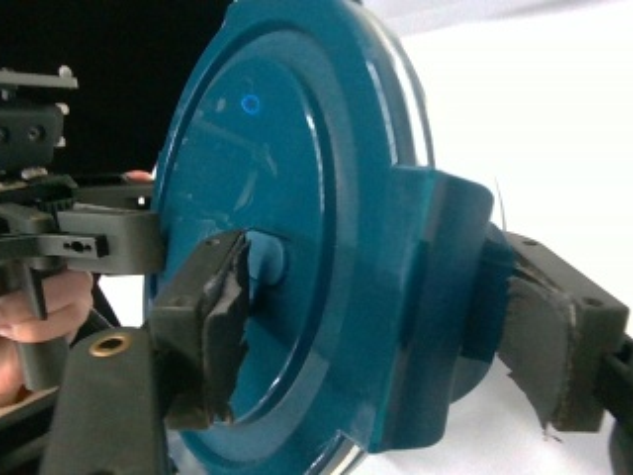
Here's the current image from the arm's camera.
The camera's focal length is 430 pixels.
**Question:** Range to point (111, 198)?
Options: 102mm | 1041mm | 480mm | 221mm
**Answer:** 221mm

**Question:** Find the depth of point (562, 420).
Options: 68mm | 148mm
**Answer:** 68mm

**Question:** how far away is point (598, 179) from point (501, 163)
Options: 23mm | 15mm | 35mm | 54mm
**Answer:** 35mm

**Question:** How far is point (473, 84) from where the picture was taken?
Options: 181mm | 294mm
**Answer:** 181mm

**Question:** Point (598, 179) or point (501, 163), farther from camera?
Options: point (598, 179) | point (501, 163)
**Answer:** point (501, 163)

**Question:** Point (467, 99) closer than point (10, 171)?
Options: No | Yes
**Answer:** Yes

